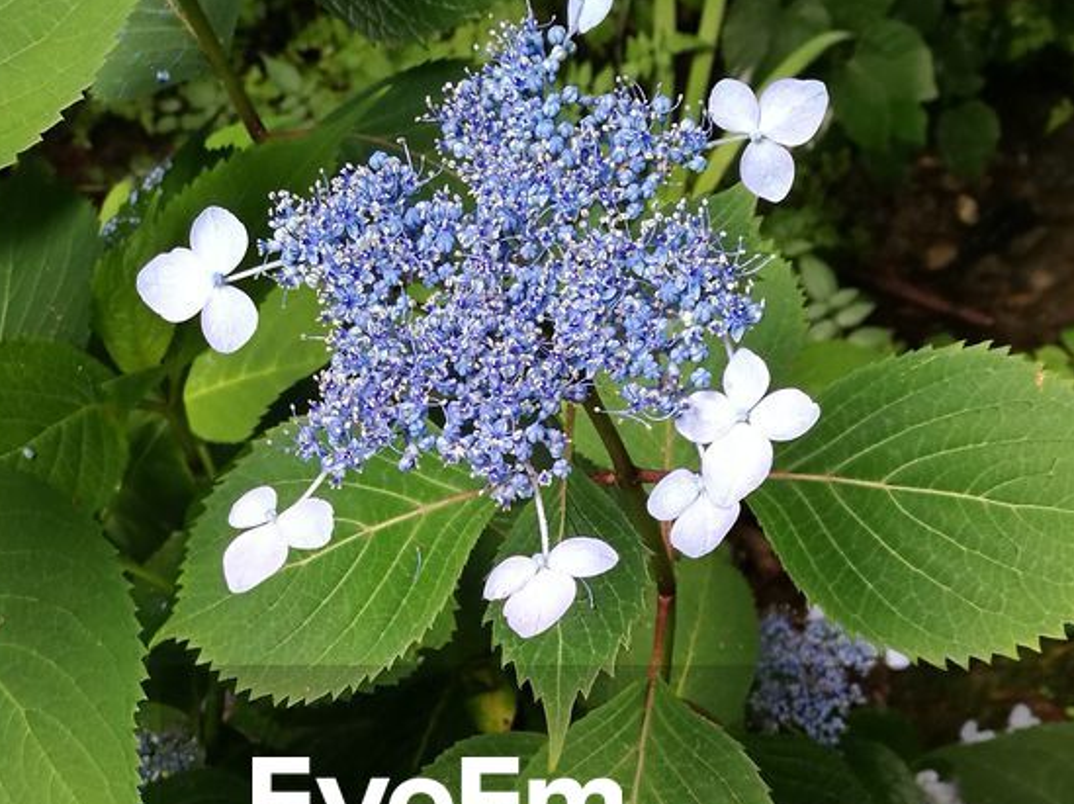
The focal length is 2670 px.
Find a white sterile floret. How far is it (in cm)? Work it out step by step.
Position in the image: (744, 425)
Edges: (711, 495), (767, 372)
Span in pixels = √((767 - 711)² + (495 - 372)²) = 135 px
Physical span ≈ 2.4 cm
Distance = focal length × physical span / span in pixels = 2670 × 2.4 / 135 = 47.5 cm
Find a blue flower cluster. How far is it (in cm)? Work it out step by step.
Position in the image: (511, 274)
Edges: (300, 441), (705, 145)
Span in pixels = √((705 - 300)² + (441 - 145)²) = 502 px
Physical span ≈ 9.1 cm
Distance = focal length × physical span / span in pixels = 2670 × 9.1 / 502 = 48.4 cm
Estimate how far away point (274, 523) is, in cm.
50.7
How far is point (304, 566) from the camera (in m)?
0.53
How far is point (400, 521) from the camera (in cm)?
51.9
